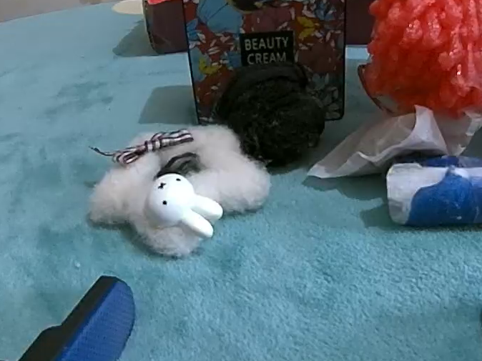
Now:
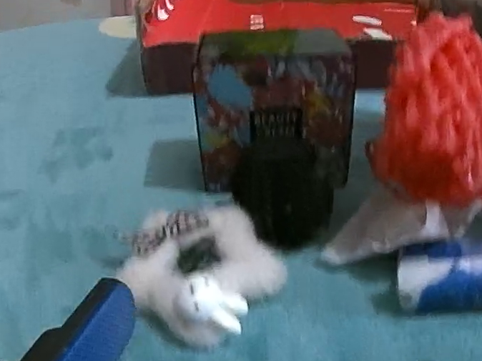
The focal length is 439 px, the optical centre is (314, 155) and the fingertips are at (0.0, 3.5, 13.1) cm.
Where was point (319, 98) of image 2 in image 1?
[309, 20]
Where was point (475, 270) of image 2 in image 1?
[473, 177]
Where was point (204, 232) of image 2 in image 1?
[187, 147]
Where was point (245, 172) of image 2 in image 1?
[234, 93]
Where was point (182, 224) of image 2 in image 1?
[166, 140]
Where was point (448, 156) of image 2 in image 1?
[432, 48]
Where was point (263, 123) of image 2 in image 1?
[254, 48]
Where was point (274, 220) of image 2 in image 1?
[260, 136]
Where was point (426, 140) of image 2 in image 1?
[408, 34]
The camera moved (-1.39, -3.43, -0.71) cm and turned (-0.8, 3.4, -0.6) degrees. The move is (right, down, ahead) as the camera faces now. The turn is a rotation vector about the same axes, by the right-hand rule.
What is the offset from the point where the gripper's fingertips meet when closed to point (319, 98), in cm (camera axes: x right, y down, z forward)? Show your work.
Same point in image 1: (309, 20)
Lens distortion: small
With the camera's turn undone = (309, 20) rotated by (0.8, -3.4, 0.6) degrees = (284, 13)
Parallax in y = 13 - 98 = -85 px
Pixels from centre = 13 - 155 = -142 px
Depth = (focal length * move down - pixels from centre * move ahead) / parallax = (439 * (-3.43) - (-142) * (-0.71)) / (-85) = (-1505.77 - 100.82) / (-85) = -1606.59 / (-85) = 18.9 cm
Right of the camera = (x - centre x) * depth / focal length = (319 - 314) * 18.9 / 439 = 0.2 cm
Down from the camera = (y - centre y) * depth / focal length = (98 - 155) * 18.9 / 439 = -2.5 cm
From the fingertips = (right, down, depth) - fingertips = (0.2, -2.5, 18.9) - (0.0, 3.5, 13.1) = (0.2, -6.0, 5.8) cm
Would closing now pinch that exact spot? no
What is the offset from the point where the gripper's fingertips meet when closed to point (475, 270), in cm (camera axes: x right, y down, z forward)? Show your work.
Same point in image 1: (473, 177)
Lens distortion: too large to triangulate
Depth by eye ~ 14.3 cm
Right of the camera ~ 5.6 cm
Down from the camera ~ 4.0 cm
From the fingertips = (right, down, depth) - fingertips = (5.6, 4.0, 14.3) - (0.0, 3.5, 13.1) = (5.6, 0.5, 1.2) cm
Would closing now pinch that exact spot? no
